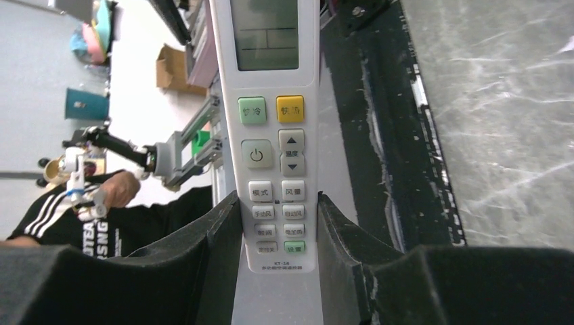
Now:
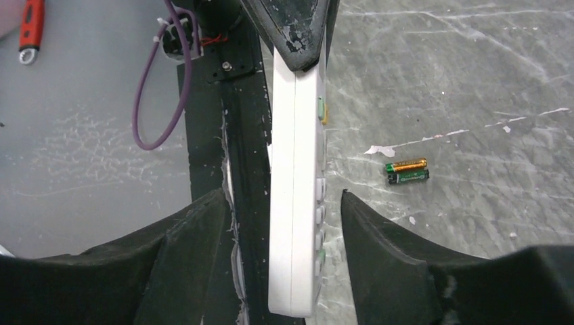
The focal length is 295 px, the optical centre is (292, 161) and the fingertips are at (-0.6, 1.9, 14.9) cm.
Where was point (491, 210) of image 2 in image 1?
out of view
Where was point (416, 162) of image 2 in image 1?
out of view
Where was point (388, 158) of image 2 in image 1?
out of view
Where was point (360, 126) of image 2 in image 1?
[547, 14]
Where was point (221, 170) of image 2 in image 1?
[367, 122]
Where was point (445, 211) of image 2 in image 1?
out of view
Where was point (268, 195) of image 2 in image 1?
[419, 140]
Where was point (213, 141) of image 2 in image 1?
[357, 94]
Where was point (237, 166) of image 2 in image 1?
[384, 113]
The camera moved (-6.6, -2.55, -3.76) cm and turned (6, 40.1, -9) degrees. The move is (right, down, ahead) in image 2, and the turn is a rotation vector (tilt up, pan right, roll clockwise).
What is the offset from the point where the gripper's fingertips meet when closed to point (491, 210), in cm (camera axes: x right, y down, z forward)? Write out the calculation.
Same point in image 1: out of view, so can't triangulate
Estimated depth ≈ 29.9 cm
Right of the camera ≈ 20.4 cm
Down from the camera ≈ 5.0 cm
From the fingertips = (right, down, depth) - fingertips = (20.4, 5.0, 29.9) - (-0.6, 1.9, 14.9) = (21.0, 3.1, 15.0) cm
Is that point where the fingertips would close? no
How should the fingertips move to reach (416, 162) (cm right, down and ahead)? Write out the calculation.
Same point in image 1: out of view, so can't triangulate
Estimated depth ≈ 31.9 cm
Right of the camera = (x - centre x) * depth / focal length = (416 - 292) * 31.9 / 295 = 13.4 cm
Down from the camera = (y - centre y) * depth / focal length = (162 - 161) * 31.9 / 295 = 0.1 cm
From the fingertips = (right, down, depth) - fingertips = (13.4, 0.1, 31.9) - (-0.6, 1.9, 14.9) = (14.0, -1.8, 17.0) cm
Is that point where the fingertips would close? no
